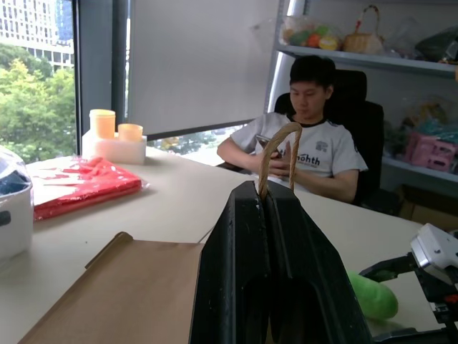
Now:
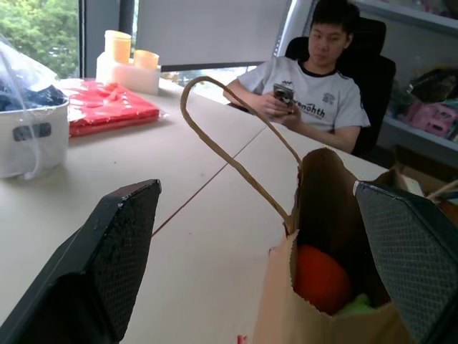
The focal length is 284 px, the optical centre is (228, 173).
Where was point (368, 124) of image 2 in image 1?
[365, 167]
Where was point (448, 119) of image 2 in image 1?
[448, 153]
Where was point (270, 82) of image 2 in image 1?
[262, 136]
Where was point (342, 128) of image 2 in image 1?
[341, 173]
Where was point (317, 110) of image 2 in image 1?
[311, 159]
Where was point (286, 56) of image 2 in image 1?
[275, 111]
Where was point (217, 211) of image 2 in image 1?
hidden
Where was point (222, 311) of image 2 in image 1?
out of view
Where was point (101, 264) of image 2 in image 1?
on the gripper
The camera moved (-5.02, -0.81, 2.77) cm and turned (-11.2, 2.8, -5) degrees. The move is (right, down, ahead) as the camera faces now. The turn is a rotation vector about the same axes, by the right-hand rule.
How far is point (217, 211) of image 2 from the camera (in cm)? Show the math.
Match in image 1: hidden, so can't triangulate
Estimated depth ≈ 38.0 cm
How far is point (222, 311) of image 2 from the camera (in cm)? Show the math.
Match in image 1: out of view, so can't triangulate
Estimated depth ≈ 25.8 cm
